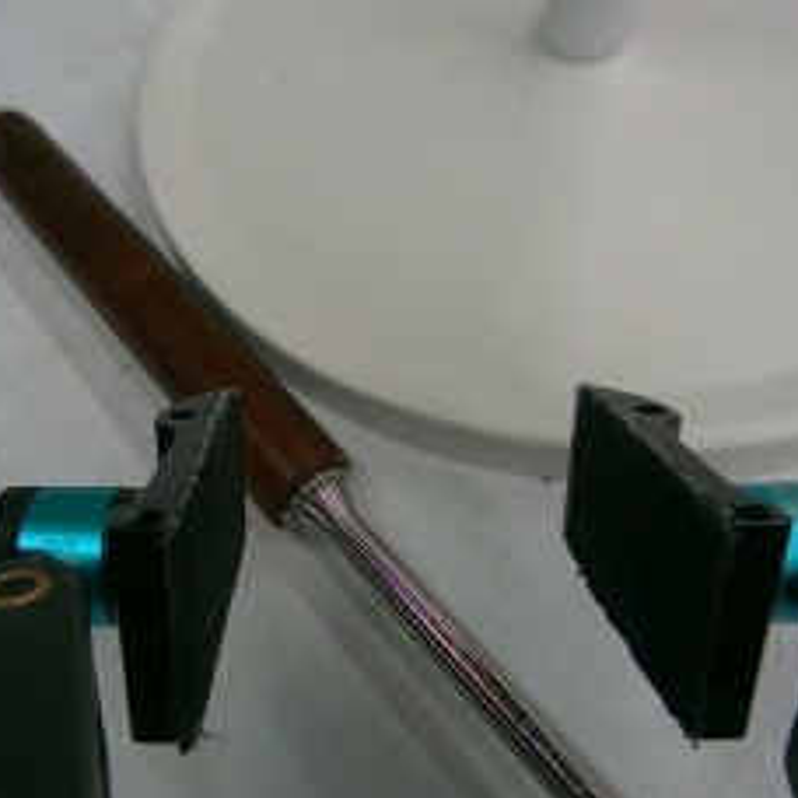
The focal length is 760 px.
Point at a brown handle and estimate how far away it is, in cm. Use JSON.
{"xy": [197, 358], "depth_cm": 13.8}
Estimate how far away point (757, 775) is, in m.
0.108
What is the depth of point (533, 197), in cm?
14.9
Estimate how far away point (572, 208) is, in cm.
14.6
